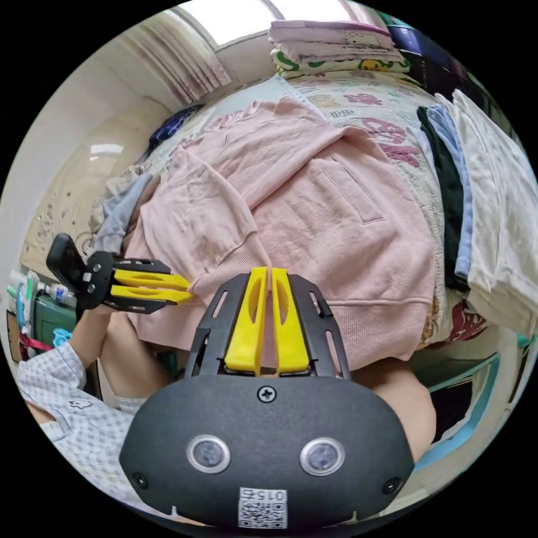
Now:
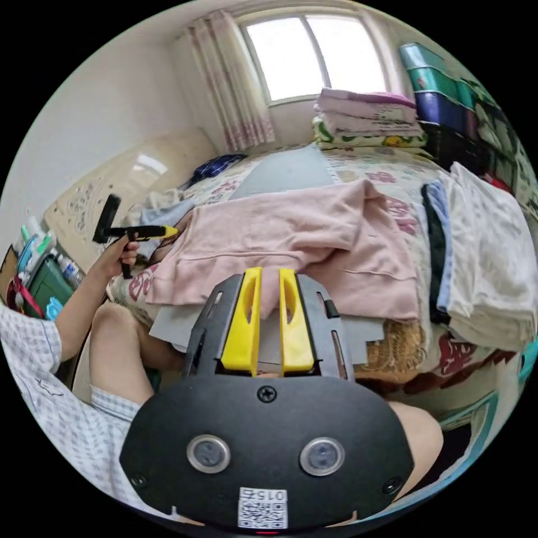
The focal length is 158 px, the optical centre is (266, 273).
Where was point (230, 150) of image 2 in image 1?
[183, 105]
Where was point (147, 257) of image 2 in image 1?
[119, 254]
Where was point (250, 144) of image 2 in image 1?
[204, 92]
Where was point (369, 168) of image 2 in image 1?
[346, 91]
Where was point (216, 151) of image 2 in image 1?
[168, 110]
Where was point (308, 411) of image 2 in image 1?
on the gripper
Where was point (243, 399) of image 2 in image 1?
on the gripper
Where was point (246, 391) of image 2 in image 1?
on the gripper
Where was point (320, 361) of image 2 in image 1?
on the gripper
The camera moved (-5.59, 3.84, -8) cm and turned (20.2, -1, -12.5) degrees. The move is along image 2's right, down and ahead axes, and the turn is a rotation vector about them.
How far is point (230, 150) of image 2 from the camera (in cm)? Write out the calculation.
Match in image 1: (183, 105)
Lens distortion: too large to triangulate
Depth ≈ 205.5 cm
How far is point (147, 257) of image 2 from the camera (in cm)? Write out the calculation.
Match in image 1: (119, 254)
Lens distortion: too large to triangulate
Depth ≈ 59.7 cm
